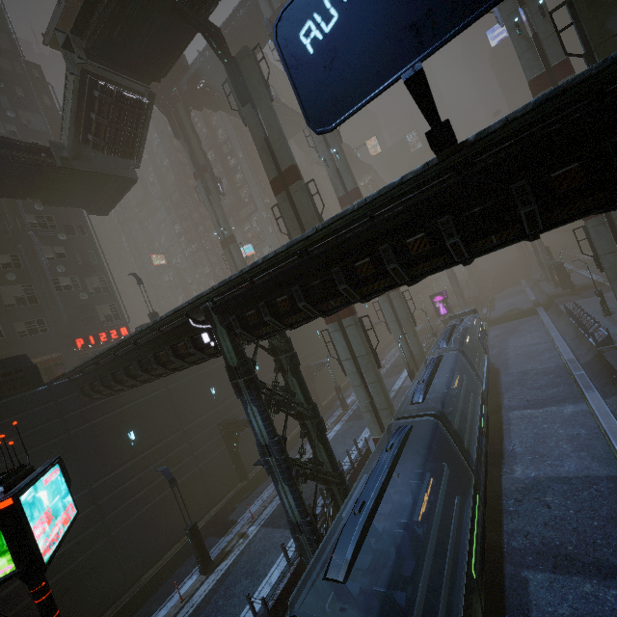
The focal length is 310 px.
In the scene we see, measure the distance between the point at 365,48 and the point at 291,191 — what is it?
1571 centimetres

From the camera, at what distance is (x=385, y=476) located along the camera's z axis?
29.8 feet

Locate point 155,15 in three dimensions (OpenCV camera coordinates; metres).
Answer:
(-8.68, -16.61, 17.52)

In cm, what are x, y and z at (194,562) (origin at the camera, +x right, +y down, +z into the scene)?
(-623, 1386, 1683)

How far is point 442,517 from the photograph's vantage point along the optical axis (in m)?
11.6

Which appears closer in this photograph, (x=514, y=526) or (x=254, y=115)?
(x=514, y=526)

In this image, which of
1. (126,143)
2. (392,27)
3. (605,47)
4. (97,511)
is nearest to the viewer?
(392,27)

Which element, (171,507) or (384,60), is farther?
(171,507)

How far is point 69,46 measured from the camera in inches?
717

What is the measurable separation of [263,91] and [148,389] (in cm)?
2068

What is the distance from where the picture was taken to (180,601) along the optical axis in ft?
47.4

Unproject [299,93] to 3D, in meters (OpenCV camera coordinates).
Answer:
(-0.15, -3.45, 4.95)

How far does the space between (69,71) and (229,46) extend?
23.2 metres

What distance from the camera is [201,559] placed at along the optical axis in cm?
1551

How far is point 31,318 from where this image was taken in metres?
26.1

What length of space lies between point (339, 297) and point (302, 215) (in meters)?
12.6

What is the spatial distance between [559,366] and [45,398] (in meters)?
34.8

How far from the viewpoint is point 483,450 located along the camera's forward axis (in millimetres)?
14789

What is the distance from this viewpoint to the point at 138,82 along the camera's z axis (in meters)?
22.0

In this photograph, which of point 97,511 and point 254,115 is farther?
point 254,115

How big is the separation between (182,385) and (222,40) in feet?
74.8

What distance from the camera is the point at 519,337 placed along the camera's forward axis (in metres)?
34.3

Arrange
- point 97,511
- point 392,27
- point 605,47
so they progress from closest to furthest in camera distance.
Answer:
point 392,27, point 605,47, point 97,511
